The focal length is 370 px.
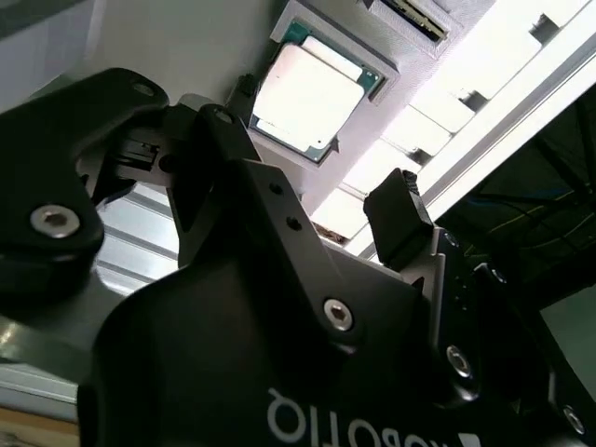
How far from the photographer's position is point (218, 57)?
0.17m

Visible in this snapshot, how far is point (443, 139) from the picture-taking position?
20.5cm

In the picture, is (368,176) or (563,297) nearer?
(368,176)

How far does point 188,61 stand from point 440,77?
0.12 metres

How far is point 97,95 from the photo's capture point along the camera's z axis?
9.1 cm

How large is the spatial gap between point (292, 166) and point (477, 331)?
142mm

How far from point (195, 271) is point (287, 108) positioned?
0.12m

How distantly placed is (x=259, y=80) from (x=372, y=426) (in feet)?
0.50

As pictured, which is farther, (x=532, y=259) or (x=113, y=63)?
(x=532, y=259)

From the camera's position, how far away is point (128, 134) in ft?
0.33

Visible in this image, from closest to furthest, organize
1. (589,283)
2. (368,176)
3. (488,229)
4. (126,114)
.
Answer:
(126,114) < (368,176) < (589,283) < (488,229)

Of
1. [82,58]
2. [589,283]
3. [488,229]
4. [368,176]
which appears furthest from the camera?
[488,229]

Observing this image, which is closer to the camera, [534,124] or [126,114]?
[126,114]

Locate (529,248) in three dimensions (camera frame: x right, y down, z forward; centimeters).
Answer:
(88.1, 9.8, 138.1)

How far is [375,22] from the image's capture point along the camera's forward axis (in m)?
0.16

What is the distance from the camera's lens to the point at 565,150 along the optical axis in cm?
108.0

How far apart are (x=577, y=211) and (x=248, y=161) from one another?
1.53 m

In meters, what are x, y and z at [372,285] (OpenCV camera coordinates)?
(0.019, 0.016, 0.093)

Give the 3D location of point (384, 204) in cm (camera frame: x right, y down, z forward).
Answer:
(3.4, -0.7, 14.3)

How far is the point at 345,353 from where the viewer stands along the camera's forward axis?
0.216 ft

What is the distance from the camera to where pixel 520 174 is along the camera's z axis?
1138mm

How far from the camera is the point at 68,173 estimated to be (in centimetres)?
6.9

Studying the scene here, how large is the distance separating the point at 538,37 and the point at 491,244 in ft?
4.39
